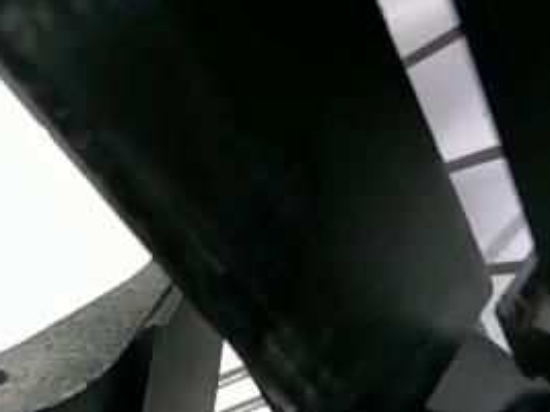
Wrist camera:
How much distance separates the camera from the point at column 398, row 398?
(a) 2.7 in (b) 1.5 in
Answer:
(a) 2.7 in
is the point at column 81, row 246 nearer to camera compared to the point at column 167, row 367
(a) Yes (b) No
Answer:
(b) No
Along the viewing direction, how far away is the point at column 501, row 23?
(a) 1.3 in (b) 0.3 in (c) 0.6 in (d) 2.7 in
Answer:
(a) 1.3 in
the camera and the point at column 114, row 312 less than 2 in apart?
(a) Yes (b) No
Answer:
(b) No
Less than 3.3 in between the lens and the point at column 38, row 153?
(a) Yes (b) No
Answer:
(b) No
